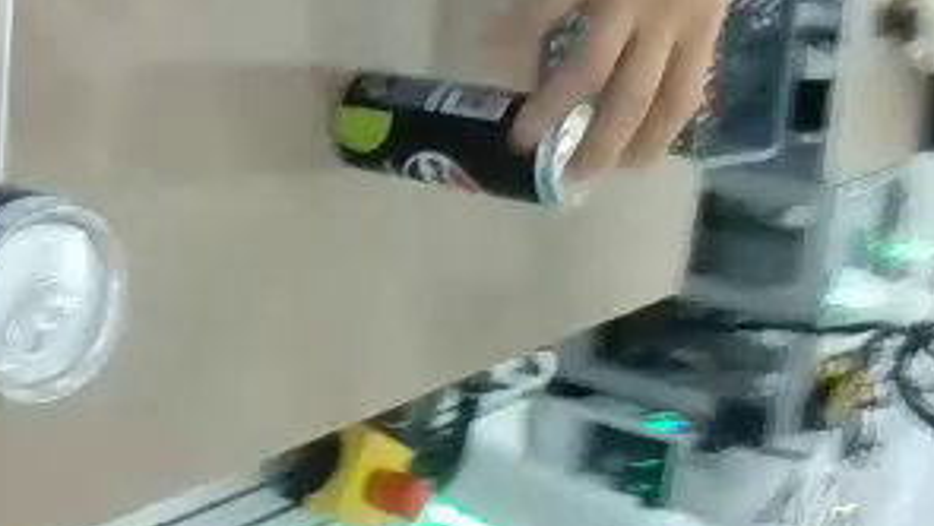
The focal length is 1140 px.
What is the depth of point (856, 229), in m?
3.127
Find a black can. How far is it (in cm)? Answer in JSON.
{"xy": [406, 128], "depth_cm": 59.0}
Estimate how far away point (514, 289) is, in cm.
85.5
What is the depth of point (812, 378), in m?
3.045
